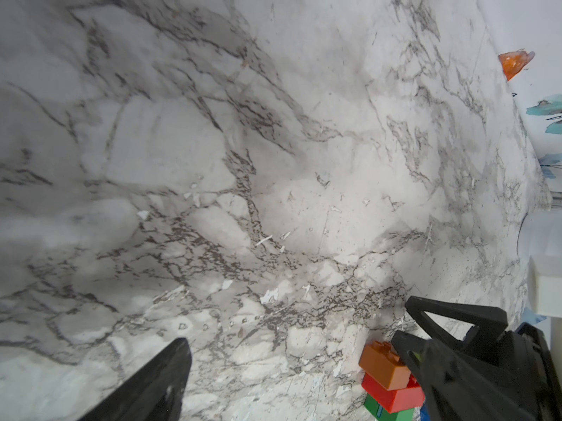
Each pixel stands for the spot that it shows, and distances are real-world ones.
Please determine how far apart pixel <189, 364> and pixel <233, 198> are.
0.08 metres

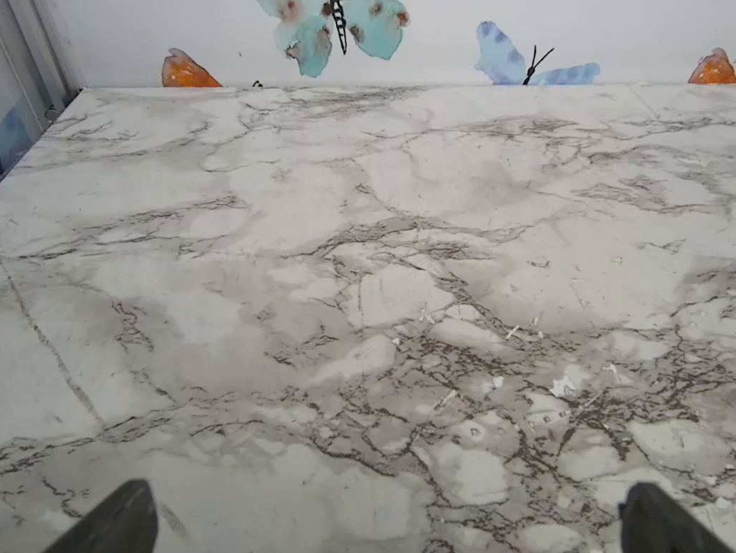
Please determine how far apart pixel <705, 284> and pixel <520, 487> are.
0.17 metres

